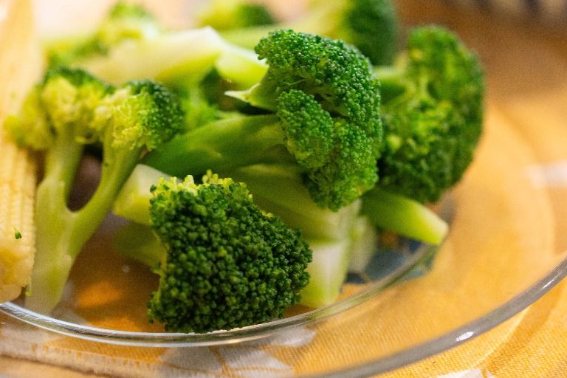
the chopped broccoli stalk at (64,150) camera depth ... 11.3 inches
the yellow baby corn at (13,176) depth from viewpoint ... 10.8 inches
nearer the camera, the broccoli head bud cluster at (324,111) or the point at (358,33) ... the broccoli head bud cluster at (324,111)
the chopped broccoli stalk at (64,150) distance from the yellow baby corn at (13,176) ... 0.6 inches
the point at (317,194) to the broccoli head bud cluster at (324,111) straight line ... 0.8 inches
